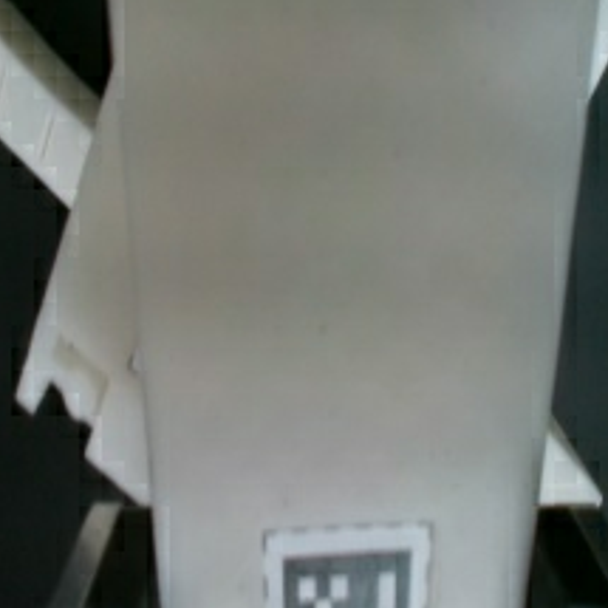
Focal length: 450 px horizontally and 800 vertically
[request] Estimate the depth separation of the point at x=581, y=301 relative to the point at x=32, y=397.
[A] 13.0 in [B] 6.2 in
[reply] B
[request] What's the depth of the point at x=7, y=470 in this frame?
[A] 9.6 in [B] 5.8 in
[reply] A
[request] Not the pixel distance, the real one: how far is the point at x=32, y=397 from the point at x=74, y=145?
[A] 4.3 in [B] 0.6 in [C] 2.3 in [D] 1.2 in
[reply] A
[request] What depth would a depth sensor at the camera report for the point at x=12, y=552?
[A] 25.4 in [B] 16.0 in [C] 10.1 in
[reply] C
